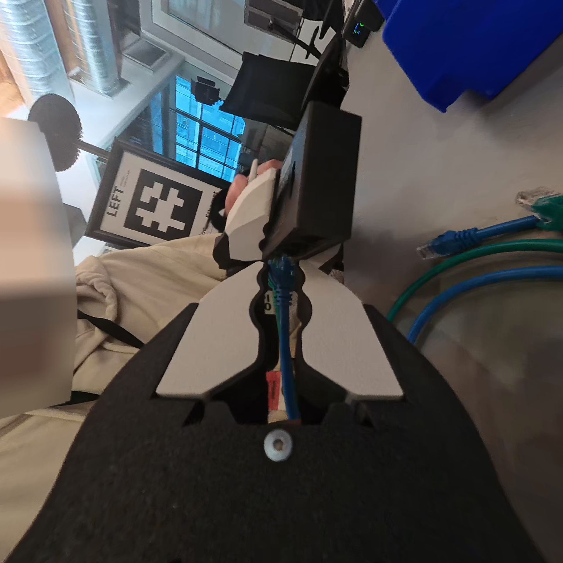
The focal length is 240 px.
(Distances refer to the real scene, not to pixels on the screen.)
distance the spot at (291,91) to the spot at (538,378)	138 centimeters.
distance from camera to the spot at (291,91)	111 centimeters.
the spot at (517,33) distance from viewpoint	14 centimeters.
